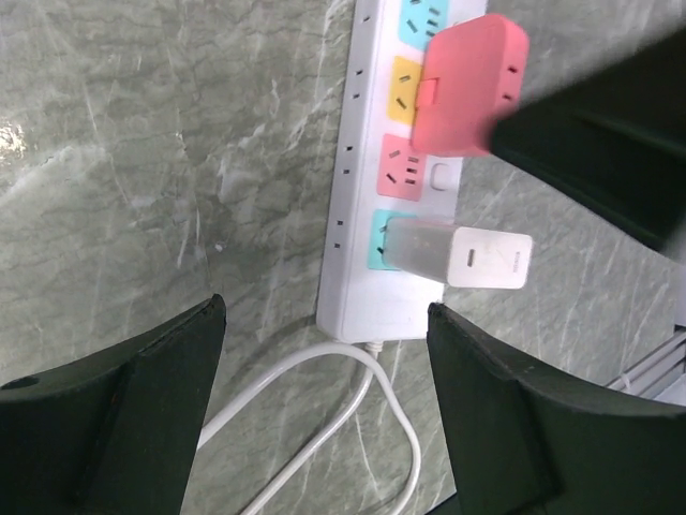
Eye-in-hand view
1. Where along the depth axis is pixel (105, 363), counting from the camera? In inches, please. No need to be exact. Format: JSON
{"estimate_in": 3}
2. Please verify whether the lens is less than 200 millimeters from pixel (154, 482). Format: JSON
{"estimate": true}
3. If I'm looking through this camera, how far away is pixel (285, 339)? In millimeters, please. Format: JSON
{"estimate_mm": 251}
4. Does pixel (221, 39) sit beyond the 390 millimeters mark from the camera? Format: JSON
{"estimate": false}
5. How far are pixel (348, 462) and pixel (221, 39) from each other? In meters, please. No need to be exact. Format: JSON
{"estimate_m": 0.27}
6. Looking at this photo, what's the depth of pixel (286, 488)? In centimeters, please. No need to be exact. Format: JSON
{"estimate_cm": 27}
